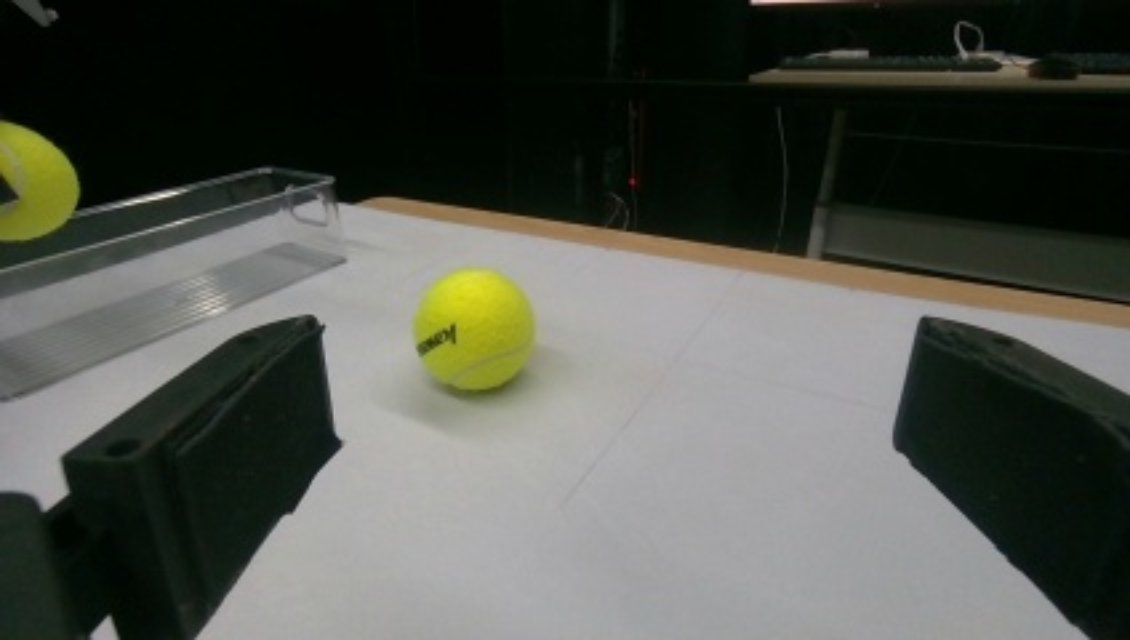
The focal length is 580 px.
Is the loose ball more than 8.8 cm wide, edge to edge?

no

